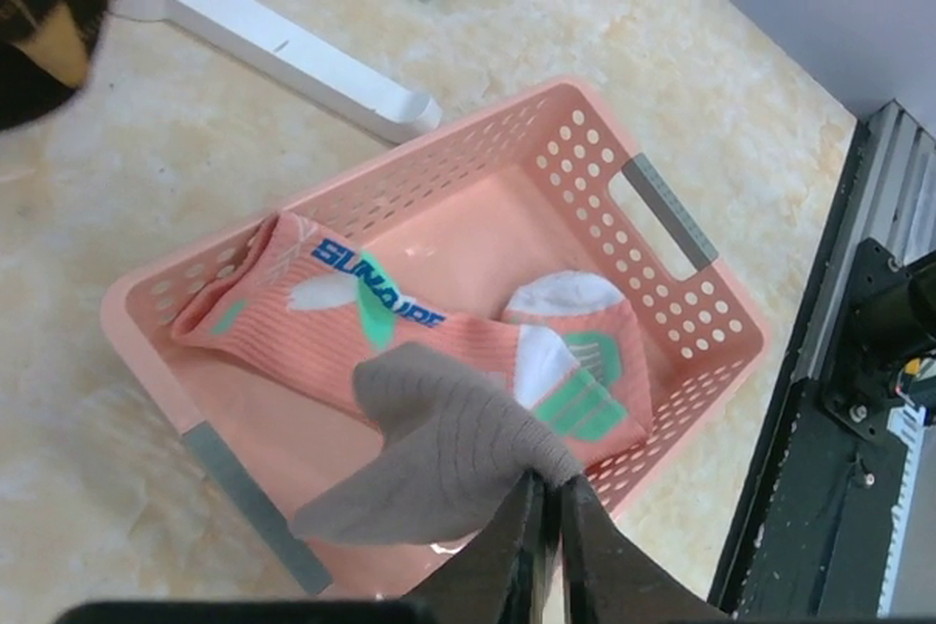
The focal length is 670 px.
Operator: What is the current distance between the fingertips and the pink basket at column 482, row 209? Tell me briefly.
Robot: Close to 30 cm.
